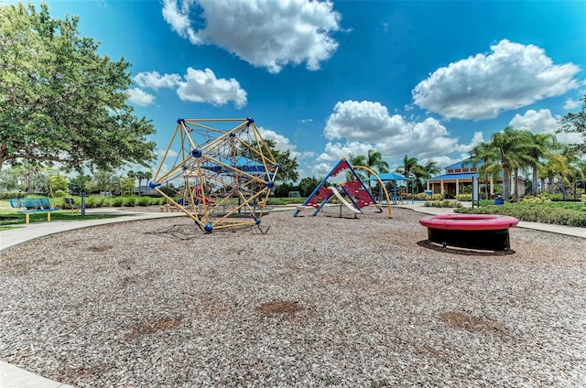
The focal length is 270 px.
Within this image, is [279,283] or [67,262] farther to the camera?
[67,262]

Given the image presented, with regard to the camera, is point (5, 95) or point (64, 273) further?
point (5, 95)

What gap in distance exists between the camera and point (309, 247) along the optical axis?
22.5 ft

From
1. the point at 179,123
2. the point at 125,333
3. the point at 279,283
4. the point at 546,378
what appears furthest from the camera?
the point at 179,123

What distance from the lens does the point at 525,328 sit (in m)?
2.92

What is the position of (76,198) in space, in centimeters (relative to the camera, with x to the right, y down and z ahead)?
(-1998, 38, 2445)

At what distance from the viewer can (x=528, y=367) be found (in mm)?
2281

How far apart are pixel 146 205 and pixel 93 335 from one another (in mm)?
25561

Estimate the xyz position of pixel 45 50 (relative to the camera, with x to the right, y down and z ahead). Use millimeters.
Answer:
(-11155, -6454, 11938)

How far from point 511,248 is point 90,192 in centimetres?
6463

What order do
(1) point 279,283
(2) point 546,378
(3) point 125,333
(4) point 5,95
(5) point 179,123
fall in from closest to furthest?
(2) point 546,378, (3) point 125,333, (1) point 279,283, (5) point 179,123, (4) point 5,95

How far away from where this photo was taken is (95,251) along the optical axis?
6527mm

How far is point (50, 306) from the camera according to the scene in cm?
353

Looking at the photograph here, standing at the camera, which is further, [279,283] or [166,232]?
[166,232]

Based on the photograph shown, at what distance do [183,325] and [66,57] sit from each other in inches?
591

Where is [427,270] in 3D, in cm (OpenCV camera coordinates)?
(251, 143, 497)

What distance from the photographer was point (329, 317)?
10.4 feet

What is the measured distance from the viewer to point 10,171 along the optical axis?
5488cm

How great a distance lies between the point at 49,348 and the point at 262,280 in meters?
2.66

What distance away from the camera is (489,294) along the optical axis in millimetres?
3881

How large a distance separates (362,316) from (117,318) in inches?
116

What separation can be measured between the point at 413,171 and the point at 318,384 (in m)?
47.1

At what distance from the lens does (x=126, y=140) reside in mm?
13547
